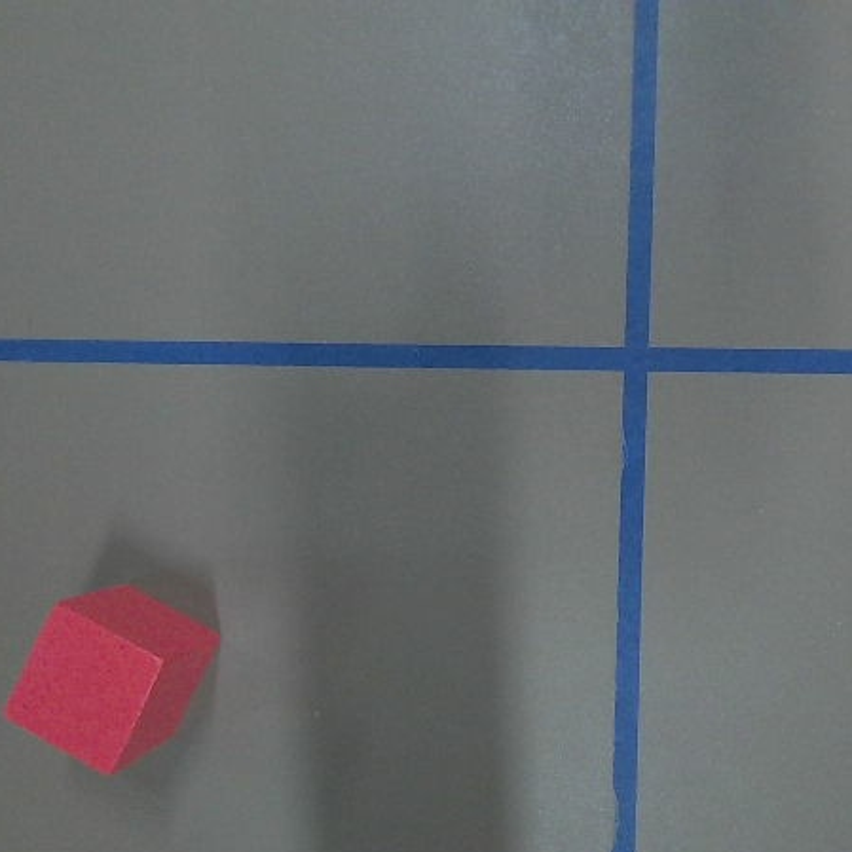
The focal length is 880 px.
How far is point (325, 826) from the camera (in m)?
0.379
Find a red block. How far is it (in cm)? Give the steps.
Pixel: (116, 665)
Edge pixels: (68, 752), (153, 599)
Span in pixels = √((153 − 68)² + (752 − 599)²) = 175 px
True span ≈ 6.8 cm
Depth = focal length × true span ÷ span in pixels = 880 × 6.8 ÷ 175 = 34.2 cm
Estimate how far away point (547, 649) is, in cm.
37.2
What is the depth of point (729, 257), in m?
0.366
